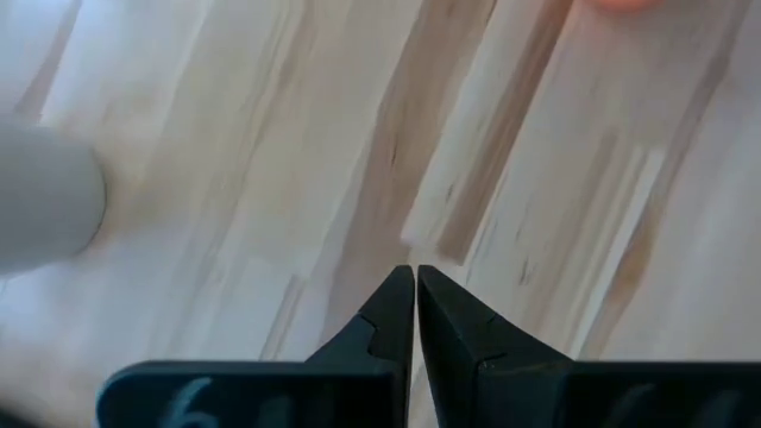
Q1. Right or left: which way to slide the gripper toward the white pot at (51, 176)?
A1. left

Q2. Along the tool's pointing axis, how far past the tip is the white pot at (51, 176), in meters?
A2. 0.119m

